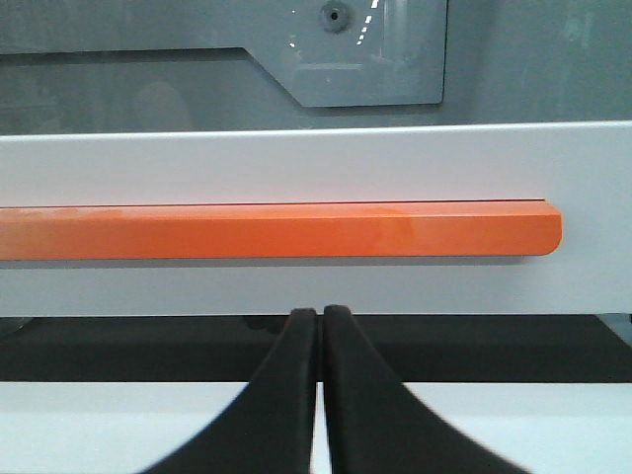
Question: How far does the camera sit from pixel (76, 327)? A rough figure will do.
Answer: The camera is 39 centimeters from pixel (76, 327).

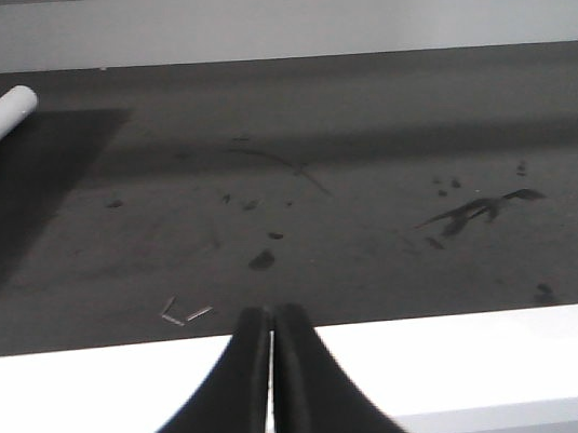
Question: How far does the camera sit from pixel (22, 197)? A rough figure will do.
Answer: The camera is 50 centimeters from pixel (22, 197).

